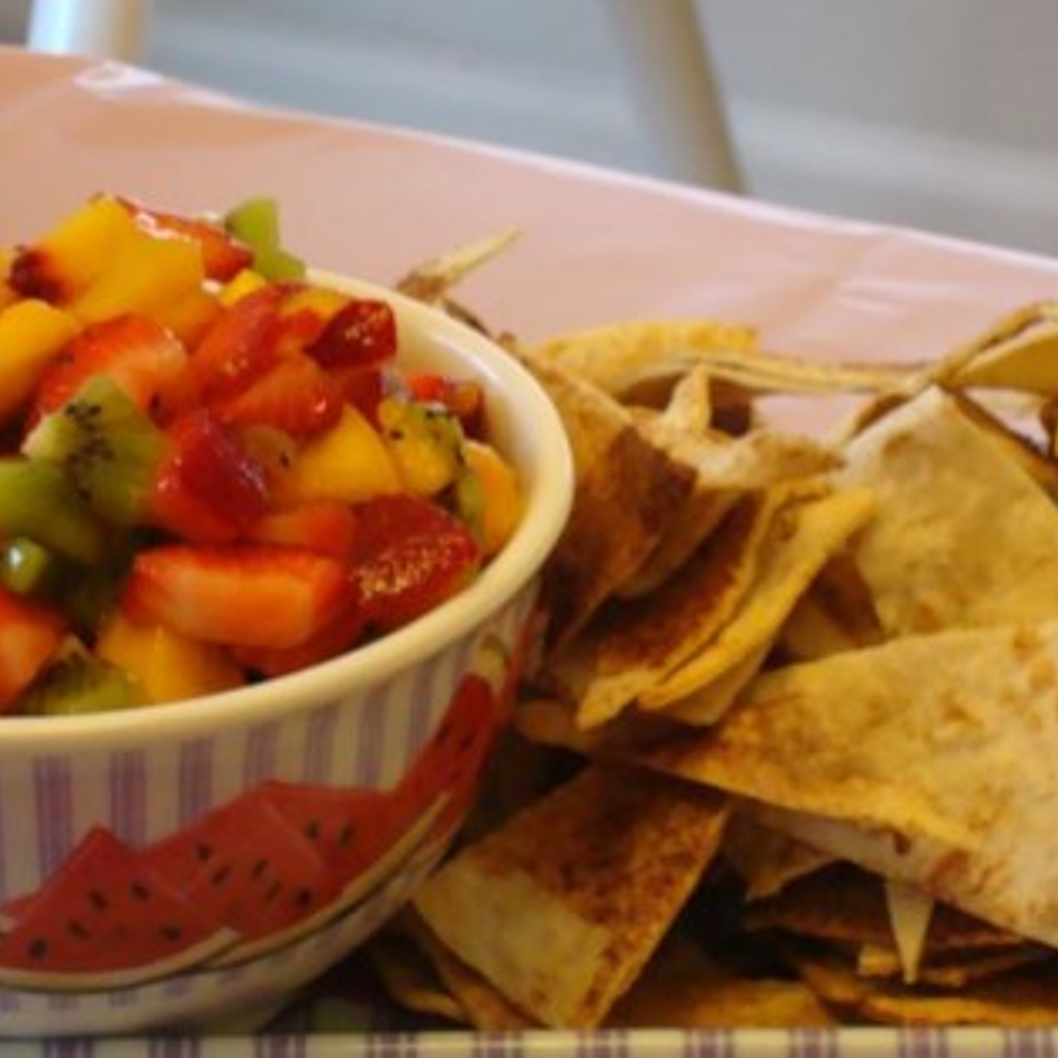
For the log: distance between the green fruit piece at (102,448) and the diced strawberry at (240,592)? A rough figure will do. 3 cm
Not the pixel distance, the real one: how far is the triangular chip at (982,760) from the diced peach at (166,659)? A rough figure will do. 14 cm
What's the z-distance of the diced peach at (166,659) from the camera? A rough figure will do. 51 cm
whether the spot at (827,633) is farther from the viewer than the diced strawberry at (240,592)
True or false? True
